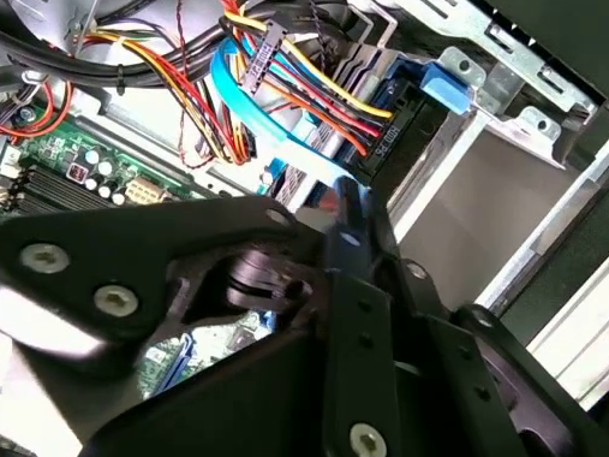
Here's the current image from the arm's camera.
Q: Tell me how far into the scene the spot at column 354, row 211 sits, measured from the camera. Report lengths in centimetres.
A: Depth: 13.7 centimetres.
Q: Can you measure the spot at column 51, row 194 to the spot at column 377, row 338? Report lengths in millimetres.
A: Looks like 282 millimetres.
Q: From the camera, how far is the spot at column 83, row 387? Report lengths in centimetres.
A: 6.9 centimetres, roughly.
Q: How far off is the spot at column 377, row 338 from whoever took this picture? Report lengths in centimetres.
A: Somewhere near 8.5 centimetres.
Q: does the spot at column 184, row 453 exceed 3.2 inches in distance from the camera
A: no
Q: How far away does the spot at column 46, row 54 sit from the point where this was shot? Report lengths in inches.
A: Estimated at 8.6 inches.
